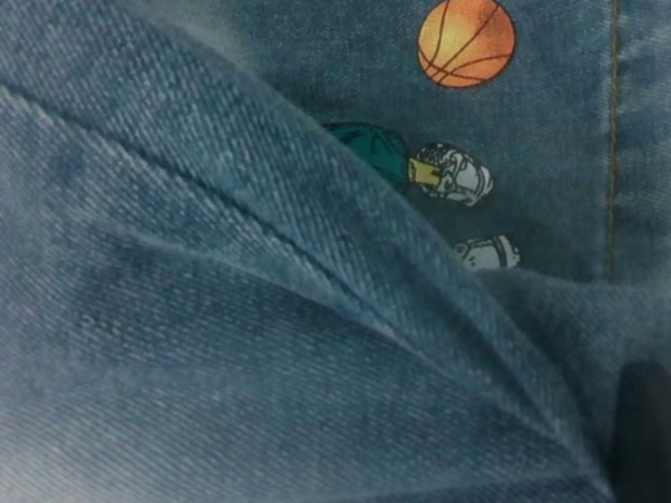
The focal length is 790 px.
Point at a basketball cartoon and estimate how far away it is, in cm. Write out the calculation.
Pixel: (465, 42)
Opposite edges: (419, 40), (514, 40)
Apparent span = 514 - 419 = 95 px
Physical span ≈ 3.1 cm
Distance from the camera = focal length × physical span / apparent span = 790 × 3.1 / 95 = 25.8 cm
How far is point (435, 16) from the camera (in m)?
0.26
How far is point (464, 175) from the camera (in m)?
0.24
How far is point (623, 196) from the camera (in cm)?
23.2
